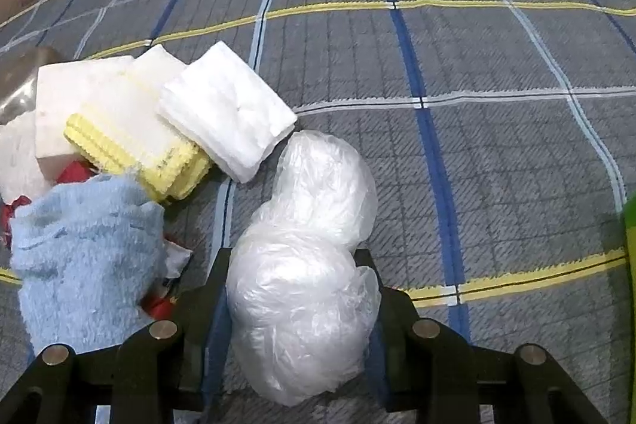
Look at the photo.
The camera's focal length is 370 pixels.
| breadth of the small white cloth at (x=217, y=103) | 5.9 cm |
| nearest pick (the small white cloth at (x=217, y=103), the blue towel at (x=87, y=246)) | The blue towel |
